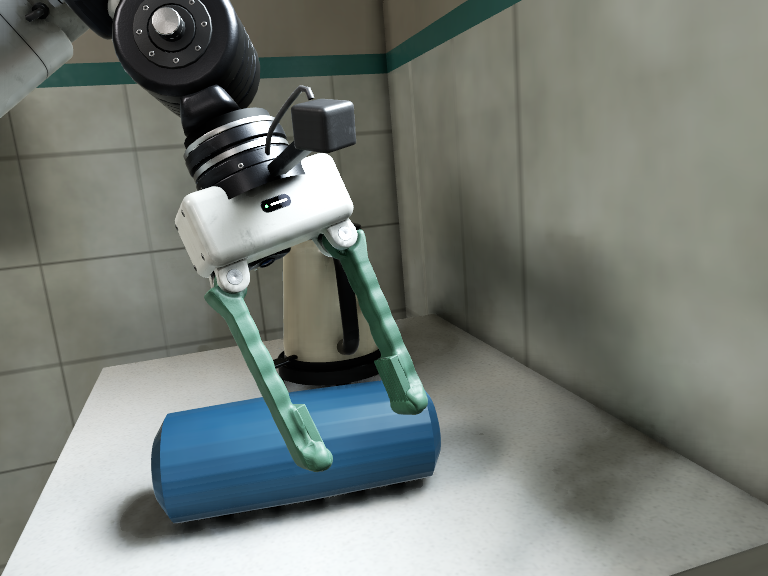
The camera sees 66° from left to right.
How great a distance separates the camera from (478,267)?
0.967 meters

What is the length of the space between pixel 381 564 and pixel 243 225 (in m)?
0.293

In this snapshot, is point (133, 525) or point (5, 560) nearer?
point (133, 525)

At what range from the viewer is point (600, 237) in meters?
0.658

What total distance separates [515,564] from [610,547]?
0.077 meters

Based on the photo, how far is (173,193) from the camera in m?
1.175

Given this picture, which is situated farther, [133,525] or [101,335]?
[101,335]

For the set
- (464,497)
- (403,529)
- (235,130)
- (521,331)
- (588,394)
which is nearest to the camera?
(235,130)

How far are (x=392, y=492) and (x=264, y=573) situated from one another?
0.475ft

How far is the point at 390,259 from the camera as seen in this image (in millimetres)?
1335

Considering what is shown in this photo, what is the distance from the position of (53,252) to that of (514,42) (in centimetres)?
91.3

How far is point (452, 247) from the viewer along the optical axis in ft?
3.471

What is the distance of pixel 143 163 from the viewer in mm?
1149

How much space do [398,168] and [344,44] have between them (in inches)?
10.86

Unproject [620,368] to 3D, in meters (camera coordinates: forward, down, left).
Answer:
(0.657, 0.089, -0.262)

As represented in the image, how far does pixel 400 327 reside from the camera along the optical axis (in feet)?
3.661

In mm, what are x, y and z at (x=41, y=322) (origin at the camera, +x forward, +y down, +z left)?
(1145, 67, 663)

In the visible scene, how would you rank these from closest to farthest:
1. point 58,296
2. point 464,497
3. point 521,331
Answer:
point 464,497 < point 521,331 < point 58,296

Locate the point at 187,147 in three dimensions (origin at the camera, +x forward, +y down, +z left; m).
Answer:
(0.357, -0.085, 0.118)

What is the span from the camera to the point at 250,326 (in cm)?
34.3

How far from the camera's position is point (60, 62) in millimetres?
530

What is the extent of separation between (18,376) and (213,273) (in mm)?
1015

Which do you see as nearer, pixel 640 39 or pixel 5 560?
pixel 640 39
